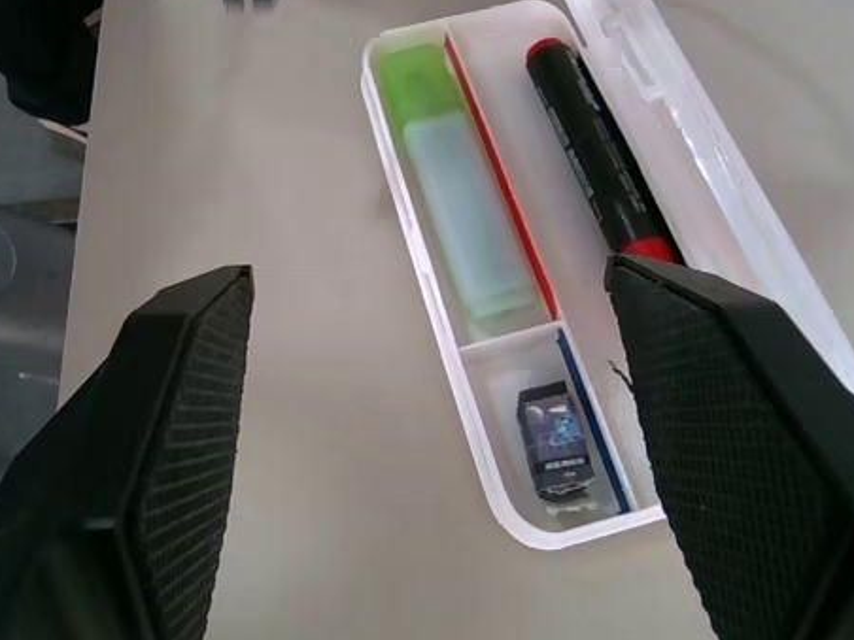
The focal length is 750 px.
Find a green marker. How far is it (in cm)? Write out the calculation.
Location: (420, 87)
Endpoints: (425, 196), (492, 169)
Size in the image = sqrt((492 - 425)**2 + (196 - 169)**2) = 72 px
Physical size ~ 2.9 cm
Depth = focal length * physical size / size in the image = 750 * 2.9 / 72 = 30.2 cm
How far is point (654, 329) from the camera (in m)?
0.090
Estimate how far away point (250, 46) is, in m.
0.348
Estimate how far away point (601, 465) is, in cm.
24.6
